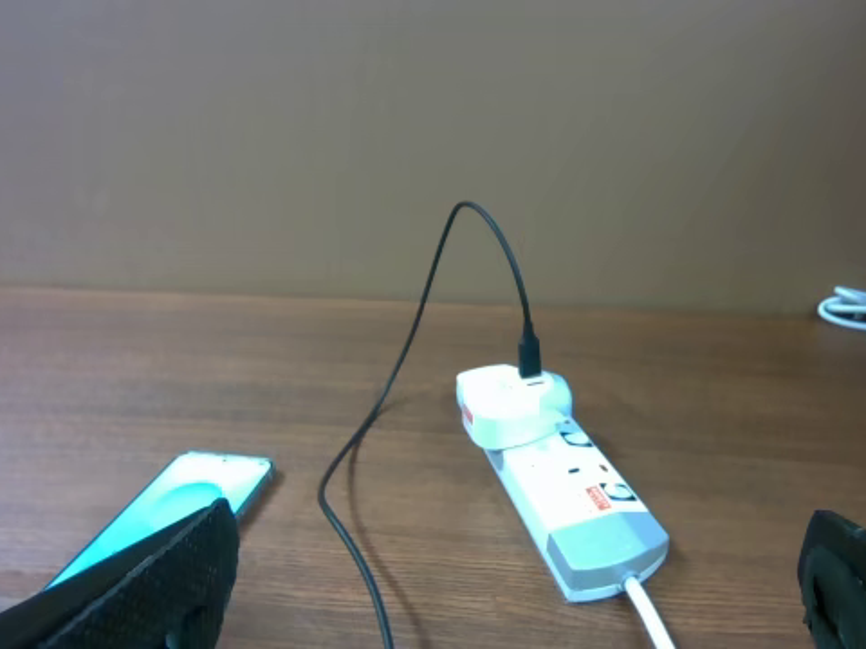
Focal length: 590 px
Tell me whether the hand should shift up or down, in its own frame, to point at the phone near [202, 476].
down
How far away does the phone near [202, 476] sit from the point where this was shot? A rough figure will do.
367 millimetres
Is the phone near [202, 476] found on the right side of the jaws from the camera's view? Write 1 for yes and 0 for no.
0
